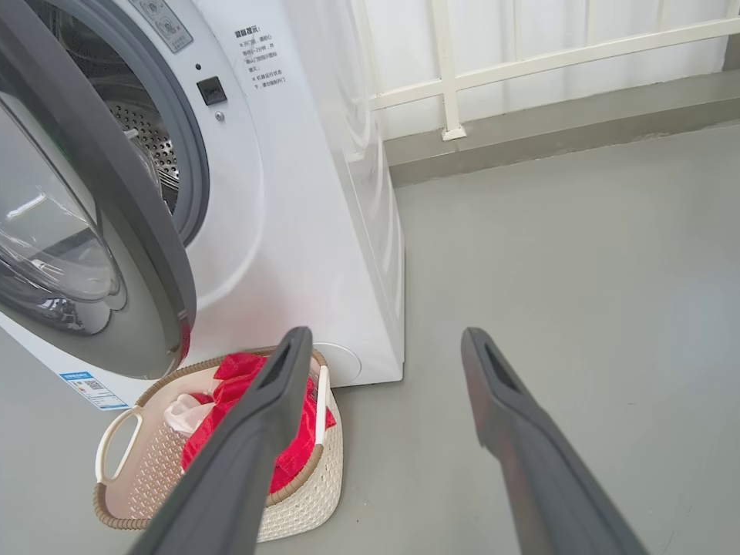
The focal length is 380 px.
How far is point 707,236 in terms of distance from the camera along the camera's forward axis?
63.4cm

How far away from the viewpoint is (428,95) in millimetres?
1100

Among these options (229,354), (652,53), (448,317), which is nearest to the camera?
(229,354)

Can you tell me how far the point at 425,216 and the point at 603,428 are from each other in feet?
2.112

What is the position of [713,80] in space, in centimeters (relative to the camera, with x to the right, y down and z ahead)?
(96.0, -55.1, 100.3)

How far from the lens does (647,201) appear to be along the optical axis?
29.91 inches

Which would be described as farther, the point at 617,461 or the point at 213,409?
the point at 213,409

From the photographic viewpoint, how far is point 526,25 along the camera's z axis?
1.032m

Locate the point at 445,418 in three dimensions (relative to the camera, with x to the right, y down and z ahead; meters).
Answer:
(0.105, 0.194, 0.522)

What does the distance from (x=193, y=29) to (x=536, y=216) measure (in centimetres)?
73.6

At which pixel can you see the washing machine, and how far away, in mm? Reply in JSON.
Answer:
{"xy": [314, 230], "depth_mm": 431}

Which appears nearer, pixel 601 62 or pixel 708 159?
pixel 708 159

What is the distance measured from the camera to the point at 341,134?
406 millimetres

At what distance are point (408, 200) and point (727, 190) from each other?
68.7 cm

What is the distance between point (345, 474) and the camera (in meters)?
0.503

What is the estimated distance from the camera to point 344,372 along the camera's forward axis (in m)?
0.584

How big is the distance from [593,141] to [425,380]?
86.4cm

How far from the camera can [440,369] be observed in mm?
591
